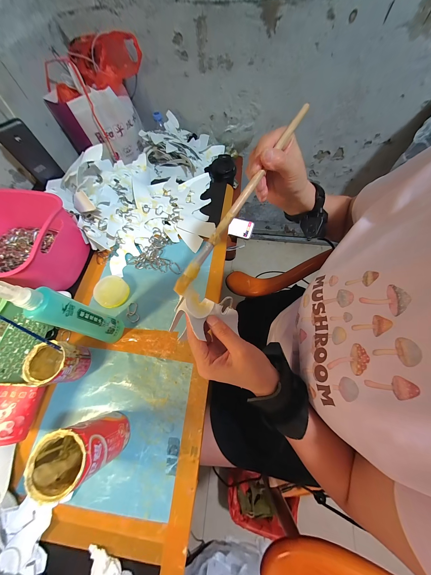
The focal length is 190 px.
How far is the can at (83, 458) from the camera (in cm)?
27.0
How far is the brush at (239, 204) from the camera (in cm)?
22.2
